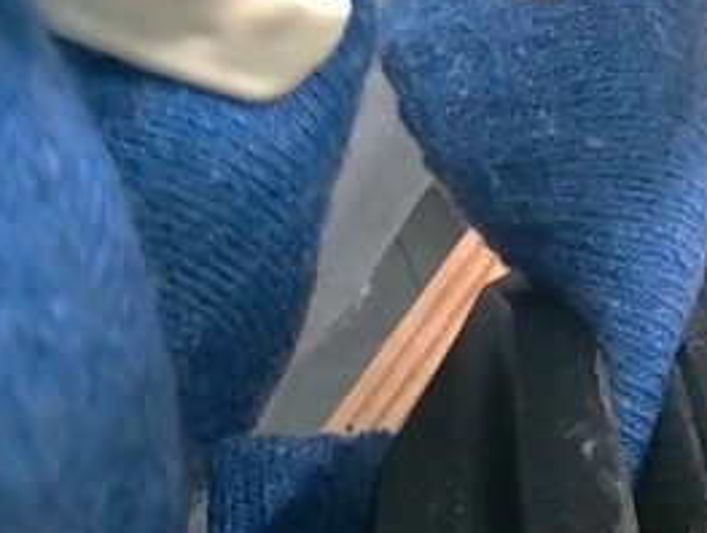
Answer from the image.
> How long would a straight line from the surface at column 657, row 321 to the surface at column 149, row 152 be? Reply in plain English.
The surface at column 657, row 321 and the surface at column 149, row 152 are 3.8cm apart.
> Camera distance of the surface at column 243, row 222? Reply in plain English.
The range from the camera to the surface at column 243, row 222 is 7.5cm.
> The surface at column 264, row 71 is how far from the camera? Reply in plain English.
The camera is separated from the surface at column 264, row 71 by 7.3cm.
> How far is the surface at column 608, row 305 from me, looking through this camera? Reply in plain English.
The surface at column 608, row 305 sits 7.6cm from the camera.
